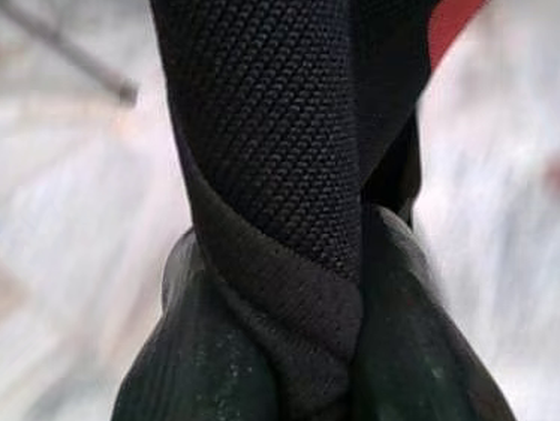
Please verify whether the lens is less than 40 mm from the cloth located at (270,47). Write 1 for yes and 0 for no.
0
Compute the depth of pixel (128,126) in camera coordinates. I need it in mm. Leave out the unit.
1063
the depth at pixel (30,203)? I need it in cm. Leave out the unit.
102.0
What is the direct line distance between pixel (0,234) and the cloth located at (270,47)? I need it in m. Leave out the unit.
1.055
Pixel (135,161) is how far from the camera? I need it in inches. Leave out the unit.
40.4
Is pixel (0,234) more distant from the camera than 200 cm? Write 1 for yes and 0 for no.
0
